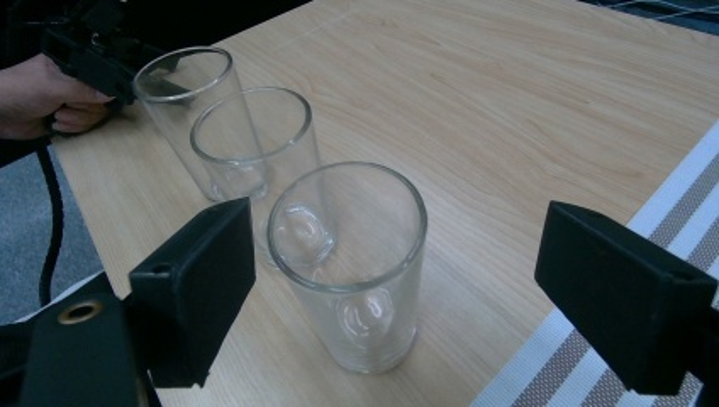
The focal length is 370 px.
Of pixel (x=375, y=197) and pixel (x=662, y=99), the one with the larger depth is pixel (x=662, y=99).
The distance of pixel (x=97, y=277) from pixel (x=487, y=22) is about 0.507 m.
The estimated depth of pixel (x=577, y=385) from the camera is 0.194 m.
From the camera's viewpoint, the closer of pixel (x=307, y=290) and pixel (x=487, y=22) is pixel (x=307, y=290).
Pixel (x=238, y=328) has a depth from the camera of 0.233 m.
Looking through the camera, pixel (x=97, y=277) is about 0.322 m away.
